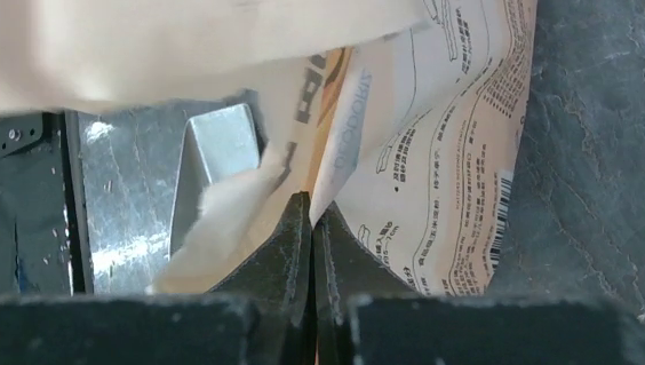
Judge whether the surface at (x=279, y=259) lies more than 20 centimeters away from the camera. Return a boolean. False
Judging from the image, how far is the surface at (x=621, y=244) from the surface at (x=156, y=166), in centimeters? 32.8 centimeters.
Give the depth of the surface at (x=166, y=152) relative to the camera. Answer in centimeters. 39.9 centimeters.
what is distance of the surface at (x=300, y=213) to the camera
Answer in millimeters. 121 millimeters.
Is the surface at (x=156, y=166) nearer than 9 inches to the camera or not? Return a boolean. False
